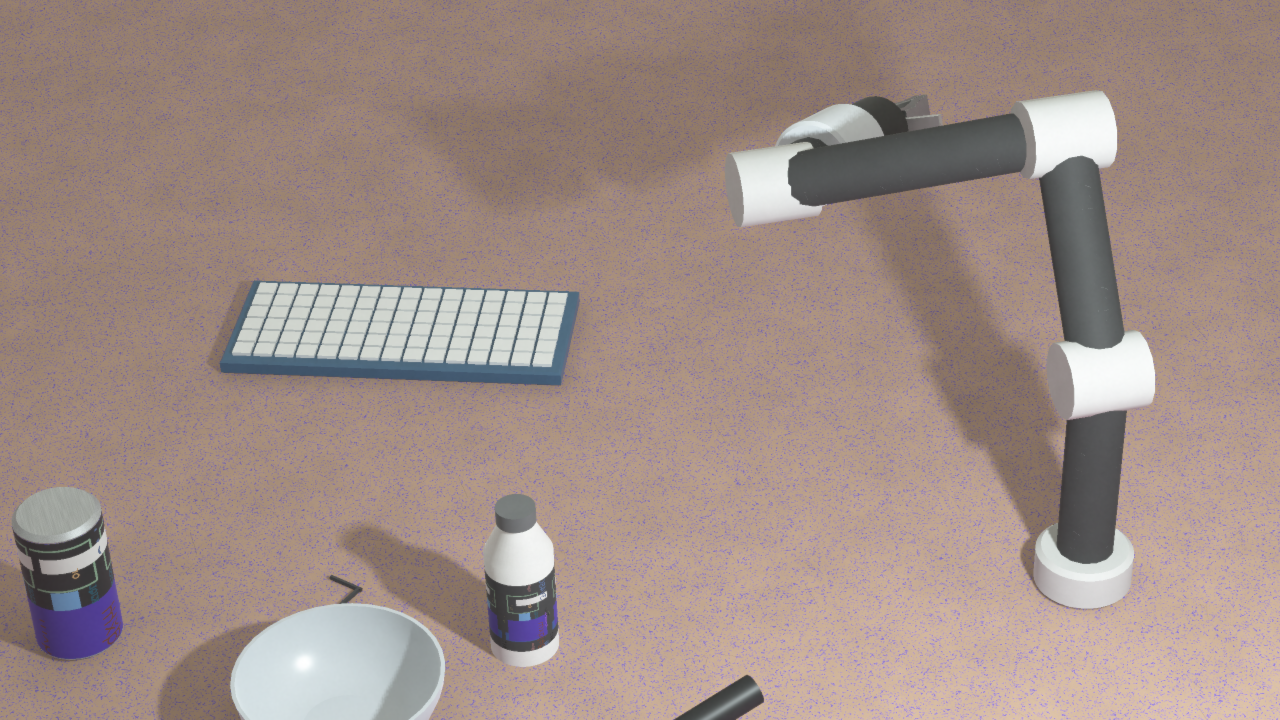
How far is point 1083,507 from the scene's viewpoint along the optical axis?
194.6 centimetres

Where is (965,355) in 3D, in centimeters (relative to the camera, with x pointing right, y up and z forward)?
(28.4, 0.4, 226.5)

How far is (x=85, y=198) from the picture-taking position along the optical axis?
99.40 inches

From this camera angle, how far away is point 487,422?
2.206m

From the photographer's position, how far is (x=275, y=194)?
252.0cm

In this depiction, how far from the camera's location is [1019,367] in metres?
2.248

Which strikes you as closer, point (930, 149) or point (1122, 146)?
point (930, 149)

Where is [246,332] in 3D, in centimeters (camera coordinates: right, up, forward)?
(-34.8, 2.4, 229.7)

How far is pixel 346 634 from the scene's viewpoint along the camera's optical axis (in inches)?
76.38

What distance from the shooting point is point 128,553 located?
2076 mm

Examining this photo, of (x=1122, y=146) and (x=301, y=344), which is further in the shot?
(x=1122, y=146)

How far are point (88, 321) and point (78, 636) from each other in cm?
47.0

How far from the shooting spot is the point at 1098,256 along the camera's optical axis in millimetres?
1880

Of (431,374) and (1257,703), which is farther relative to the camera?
(431,374)

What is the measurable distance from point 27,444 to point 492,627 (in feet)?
1.633

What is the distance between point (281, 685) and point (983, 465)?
0.610 metres

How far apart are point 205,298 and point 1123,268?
2.755 feet

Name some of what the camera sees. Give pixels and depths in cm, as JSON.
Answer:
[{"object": "can", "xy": [67, 573], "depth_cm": 191.9}]
